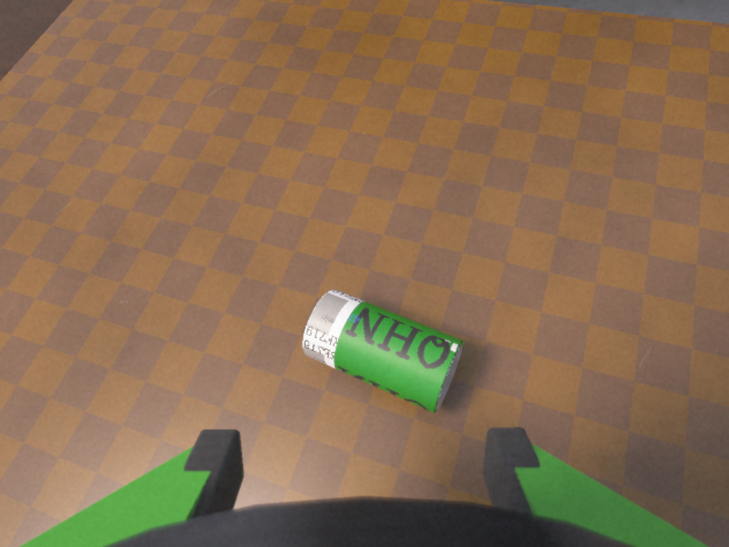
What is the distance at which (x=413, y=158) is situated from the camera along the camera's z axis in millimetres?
220

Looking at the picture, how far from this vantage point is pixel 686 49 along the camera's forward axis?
0.740 feet

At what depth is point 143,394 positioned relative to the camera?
0.188 meters

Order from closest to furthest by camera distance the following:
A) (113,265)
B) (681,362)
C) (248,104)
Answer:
(681,362), (113,265), (248,104)

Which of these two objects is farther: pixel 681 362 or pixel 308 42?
pixel 308 42

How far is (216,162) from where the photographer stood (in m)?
0.237

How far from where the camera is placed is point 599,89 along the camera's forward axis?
0.222 m

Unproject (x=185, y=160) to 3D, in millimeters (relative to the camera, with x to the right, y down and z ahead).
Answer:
(-88, -56, 241)

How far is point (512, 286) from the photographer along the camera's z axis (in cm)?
18.4

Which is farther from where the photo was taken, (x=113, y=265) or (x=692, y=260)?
(x=113, y=265)

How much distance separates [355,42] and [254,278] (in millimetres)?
148

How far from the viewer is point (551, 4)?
255 mm

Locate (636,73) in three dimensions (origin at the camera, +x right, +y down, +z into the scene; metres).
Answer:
(0.130, -0.096, 0.223)

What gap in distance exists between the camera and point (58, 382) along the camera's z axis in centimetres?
19.6

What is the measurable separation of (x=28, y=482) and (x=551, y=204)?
227mm

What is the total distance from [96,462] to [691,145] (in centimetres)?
27.0

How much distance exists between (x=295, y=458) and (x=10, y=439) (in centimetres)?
11.2
